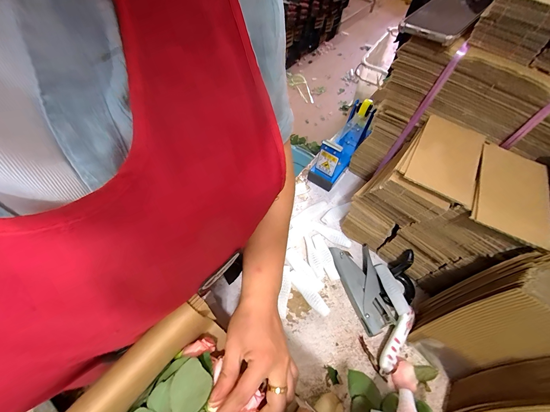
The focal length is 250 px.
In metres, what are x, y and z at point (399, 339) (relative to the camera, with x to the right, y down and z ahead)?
(0.195, 0.210, 0.387)

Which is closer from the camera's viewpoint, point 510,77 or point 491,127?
point 510,77

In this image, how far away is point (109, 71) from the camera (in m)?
0.117

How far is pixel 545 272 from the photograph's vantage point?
257mm

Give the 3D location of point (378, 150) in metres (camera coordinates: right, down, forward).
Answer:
(0.206, -0.110, 0.492)

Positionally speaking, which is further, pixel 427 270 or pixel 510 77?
pixel 427 270

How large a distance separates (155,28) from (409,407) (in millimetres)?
426

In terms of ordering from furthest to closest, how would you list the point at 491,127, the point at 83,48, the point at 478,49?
1. the point at 491,127
2. the point at 478,49
3. the point at 83,48

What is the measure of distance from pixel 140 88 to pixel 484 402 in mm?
497

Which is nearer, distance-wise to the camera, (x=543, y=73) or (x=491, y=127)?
(x=543, y=73)

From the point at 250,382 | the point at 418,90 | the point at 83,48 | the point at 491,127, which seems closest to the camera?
the point at 83,48

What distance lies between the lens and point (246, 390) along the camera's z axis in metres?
0.243

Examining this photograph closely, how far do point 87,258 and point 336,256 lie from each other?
0.406m

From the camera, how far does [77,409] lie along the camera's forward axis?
0.193 metres

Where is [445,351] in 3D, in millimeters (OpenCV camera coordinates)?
(270, 231, 391)

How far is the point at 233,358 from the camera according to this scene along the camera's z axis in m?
0.266

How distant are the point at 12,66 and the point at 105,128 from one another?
0.036 meters

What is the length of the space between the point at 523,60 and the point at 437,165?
13.8 cm

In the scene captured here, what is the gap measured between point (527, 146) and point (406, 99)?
173 millimetres

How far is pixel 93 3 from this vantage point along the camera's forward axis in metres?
0.106

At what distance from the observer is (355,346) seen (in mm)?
396

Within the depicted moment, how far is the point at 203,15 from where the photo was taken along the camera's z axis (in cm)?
13.4

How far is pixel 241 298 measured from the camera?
0.957 feet
